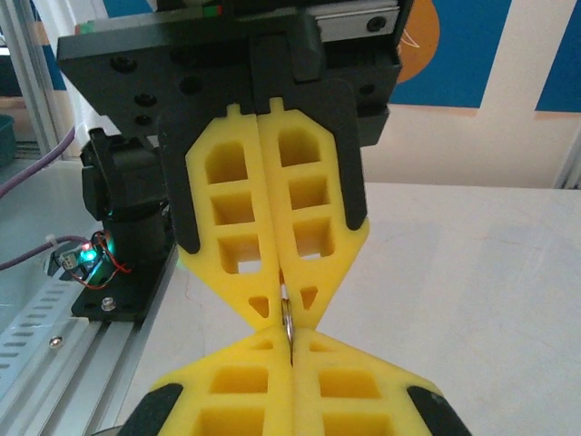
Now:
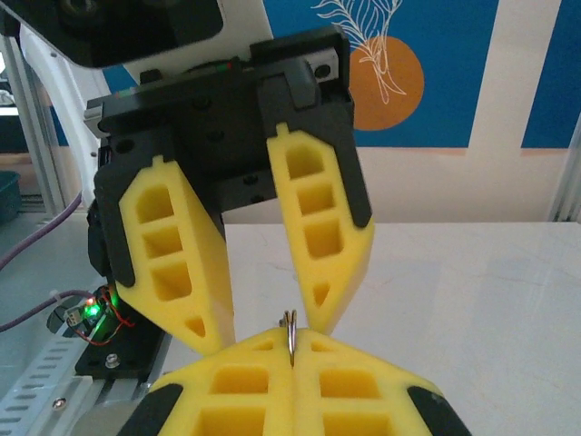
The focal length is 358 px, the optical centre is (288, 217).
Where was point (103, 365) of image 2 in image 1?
[100, 308]
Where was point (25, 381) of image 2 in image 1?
[22, 320]
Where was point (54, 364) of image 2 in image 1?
[51, 305]
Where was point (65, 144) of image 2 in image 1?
[62, 88]
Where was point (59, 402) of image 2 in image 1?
[56, 341]
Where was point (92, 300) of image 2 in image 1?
[88, 245]
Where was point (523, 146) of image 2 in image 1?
[537, 109]
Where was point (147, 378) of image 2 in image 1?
[142, 322]
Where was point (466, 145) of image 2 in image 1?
[477, 105]
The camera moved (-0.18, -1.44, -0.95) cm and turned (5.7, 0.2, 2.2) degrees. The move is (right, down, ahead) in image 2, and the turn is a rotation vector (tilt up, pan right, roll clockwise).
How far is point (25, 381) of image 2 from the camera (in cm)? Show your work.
In image 1: (22, 320)
Lens distortion: small
Without the rotation = (22, 320) rotated by (-5.7, -0.2, -2.2) degrees = (15, 371)
Parallax in x = 15 - 25 = -10 px
Pixels from centre = 15 - 288 = -273 px
Depth = (focal length * move right - pixels from centre * move ahead) / parallax = (358 * (-0.18) - (-273) * (-0.95)) / (-10) = (-64.44 - 259.35) / (-10) = -323.79 / (-10) = 32.4 cm
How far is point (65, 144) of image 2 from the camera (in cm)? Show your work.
In image 1: (62, 88)
Lens distortion: small
Without the rotation = (62, 88) rotated by (-5.7, -0.2, -2.2) degrees = (63, 135)
Parallax in y = 135 - 144 = -9 px, too small to triangulate
Estimated depth ~ 63.5 cm
